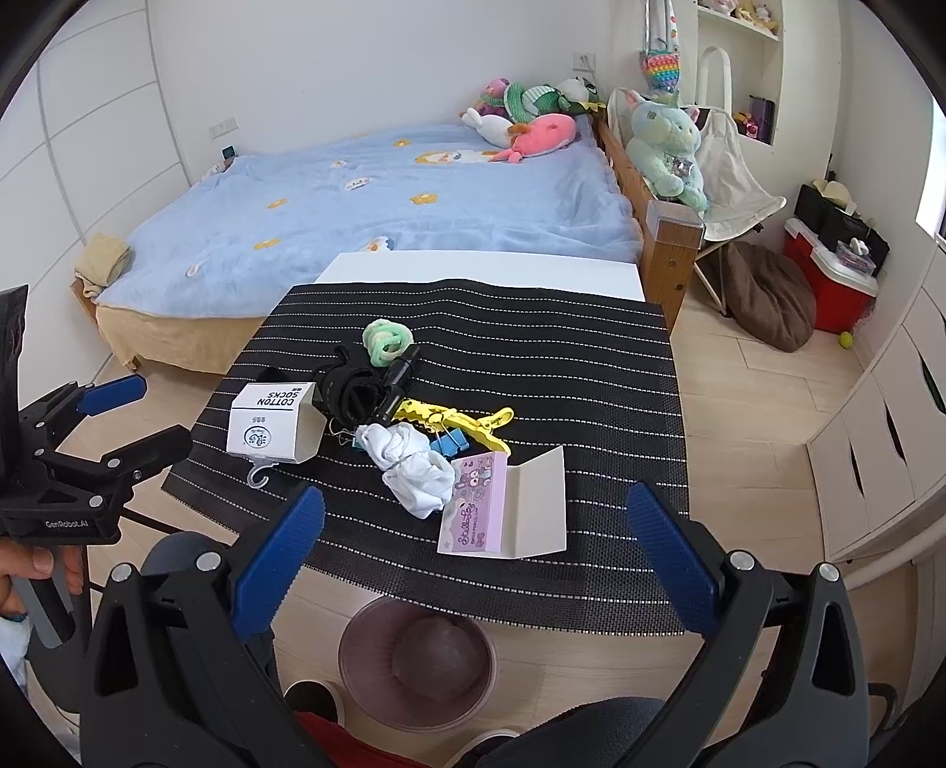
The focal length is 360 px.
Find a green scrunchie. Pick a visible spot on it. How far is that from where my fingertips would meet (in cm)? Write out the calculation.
Where the fingertips would meet: pixel (475, 483), depth ≈ 12.9 cm
Green scrunchie: pixel (385, 340), depth ≈ 28.9 cm
Forward = object depth - fingertip depth = 28.9 - 12.9 = 16.0 cm
Right of the fingertips ≈ -7.2 cm
Down from the fingertips ≈ -7.1 cm
Total distance = √(forward² + right² + down²) = √(16.0² + (-7.2)² + (-7.1)²) = 18.9 cm
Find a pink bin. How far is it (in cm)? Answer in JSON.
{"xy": [417, 668], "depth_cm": 46.8}
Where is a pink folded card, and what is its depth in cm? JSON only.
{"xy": [503, 511], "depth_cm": 19.6}
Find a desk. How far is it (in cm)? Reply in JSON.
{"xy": [651, 378], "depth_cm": 27.0}
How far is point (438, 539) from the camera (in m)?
0.207
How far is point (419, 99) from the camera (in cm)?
117.0
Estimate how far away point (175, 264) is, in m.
0.726
